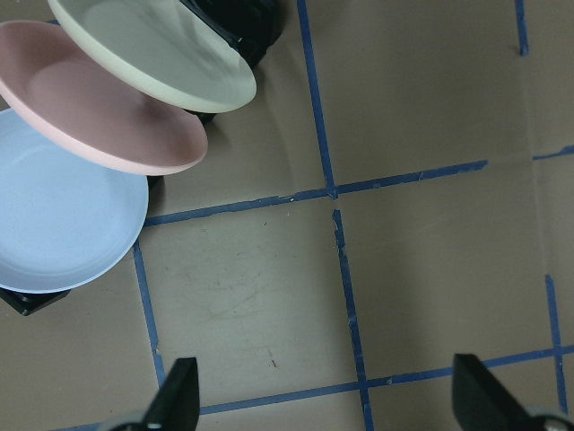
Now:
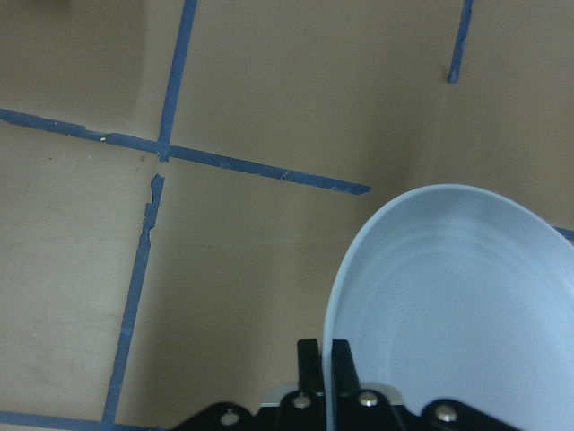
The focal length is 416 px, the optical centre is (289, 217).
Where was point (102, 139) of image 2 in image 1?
[292, 200]
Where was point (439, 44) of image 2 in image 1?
[503, 30]
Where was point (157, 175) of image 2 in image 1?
[334, 210]
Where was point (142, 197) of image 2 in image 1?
[330, 228]
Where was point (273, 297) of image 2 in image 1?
[442, 264]
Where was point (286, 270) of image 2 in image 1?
[445, 242]
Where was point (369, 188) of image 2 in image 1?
[487, 160]
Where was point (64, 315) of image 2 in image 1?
[309, 321]
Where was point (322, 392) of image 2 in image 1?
on the gripper
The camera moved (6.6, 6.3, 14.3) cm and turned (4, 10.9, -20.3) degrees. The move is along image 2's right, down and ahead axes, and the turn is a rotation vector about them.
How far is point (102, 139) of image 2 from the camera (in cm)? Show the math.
In image 1: (292, 200)
Lens distortion: small
Without the rotation = (292, 200) rotated by (-4, -10.9, 20.3) degrees = (214, 217)
Disparity in x = 214 - 102 = 112 px
Pixels from centre = 214 - 289 = -75 px
Depth = (focal length * move right - pixels from centre * move ahead) / disparity = (416 * 6.6 - (-75) * 14.3) / 112 = (2745.6 - (-1072.5)) / 112 = 3818.1 / 112 = 34.1 cm
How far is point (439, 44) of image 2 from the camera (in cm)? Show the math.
In image 1: (503, 30)
Lens distortion: small
Without the rotation = (503, 30) rotated by (-4, -10.9, 20.3) degrees = (449, 140)
Disparity in y = 140 - 44 = 96 px
Pixels from centre = 140 - 217 = -77 px
Depth = (focal length * move down - pixels from centre * move ahead) / disparity = (416 * 6.3 - (-77) * 14.3) / 96 = (2620.8 - (-1101.1)) / 96 = 3721.9 / 96 = 38.8 cm
